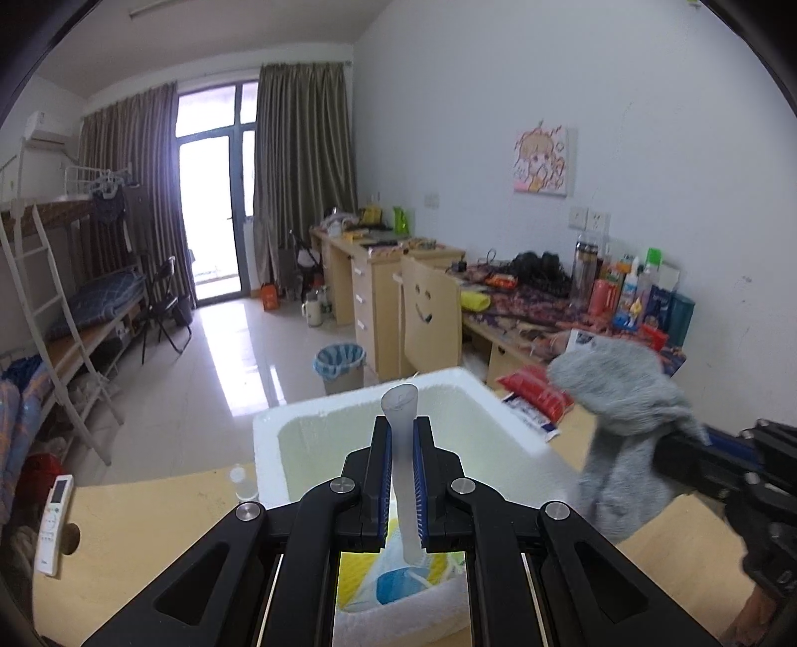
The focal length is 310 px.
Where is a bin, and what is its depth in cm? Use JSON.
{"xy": [330, 369], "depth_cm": 144.9}
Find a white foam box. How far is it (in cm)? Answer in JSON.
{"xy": [303, 441], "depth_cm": 20.6}
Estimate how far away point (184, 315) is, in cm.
245.7
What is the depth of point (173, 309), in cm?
238.4
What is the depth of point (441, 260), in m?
1.58
